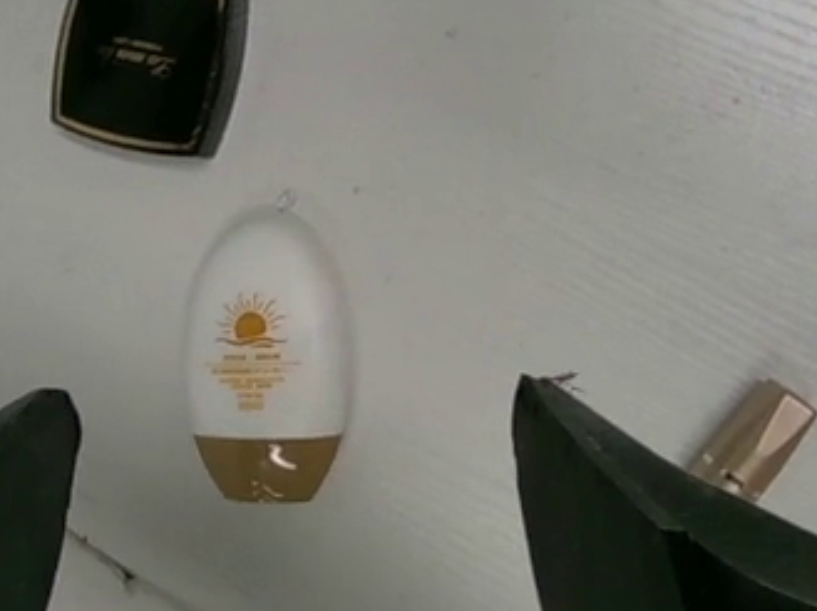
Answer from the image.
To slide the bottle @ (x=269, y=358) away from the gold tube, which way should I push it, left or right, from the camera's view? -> Left
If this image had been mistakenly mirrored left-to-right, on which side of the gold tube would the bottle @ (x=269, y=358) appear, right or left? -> Right
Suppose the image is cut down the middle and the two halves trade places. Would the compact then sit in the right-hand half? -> Yes
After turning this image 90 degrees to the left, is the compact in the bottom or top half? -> Bottom
